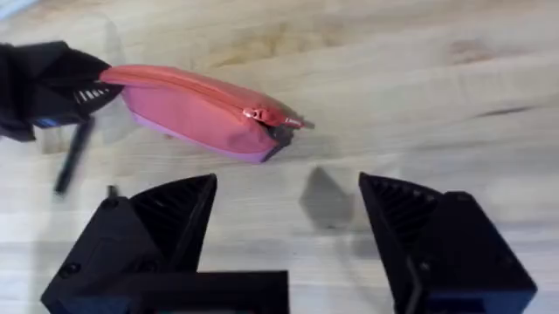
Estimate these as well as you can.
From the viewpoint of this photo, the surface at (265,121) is 32.9 cm away.
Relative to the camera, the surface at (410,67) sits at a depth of 36.2 cm.
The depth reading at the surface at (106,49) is 49.3 cm.
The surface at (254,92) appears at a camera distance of 37.9 cm.
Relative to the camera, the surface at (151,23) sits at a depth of 47.2 cm.
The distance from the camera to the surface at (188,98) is 34.6 cm.
